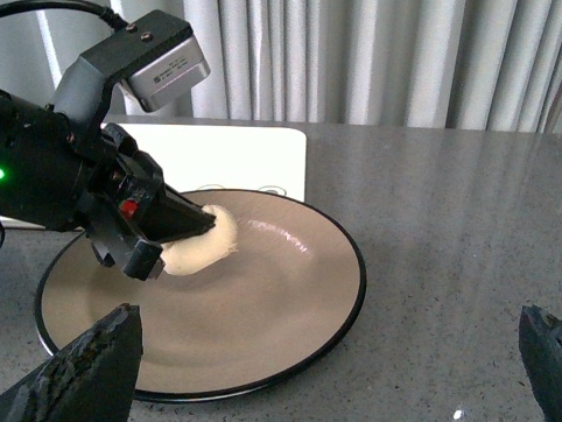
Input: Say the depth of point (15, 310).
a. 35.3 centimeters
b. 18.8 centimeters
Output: a
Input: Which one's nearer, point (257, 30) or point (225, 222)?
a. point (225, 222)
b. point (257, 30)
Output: a
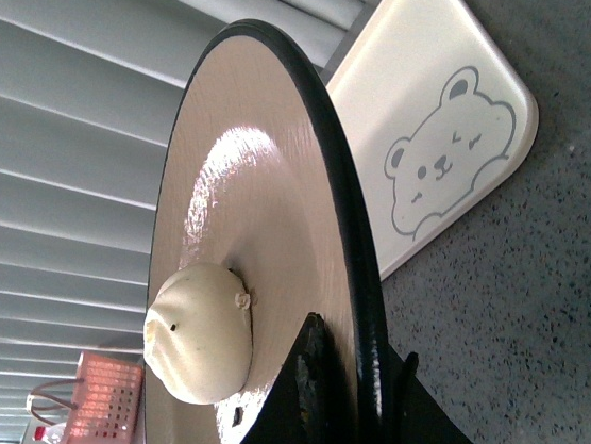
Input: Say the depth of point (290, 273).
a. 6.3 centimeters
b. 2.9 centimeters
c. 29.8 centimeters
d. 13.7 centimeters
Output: d
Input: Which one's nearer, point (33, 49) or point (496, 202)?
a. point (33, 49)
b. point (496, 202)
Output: b
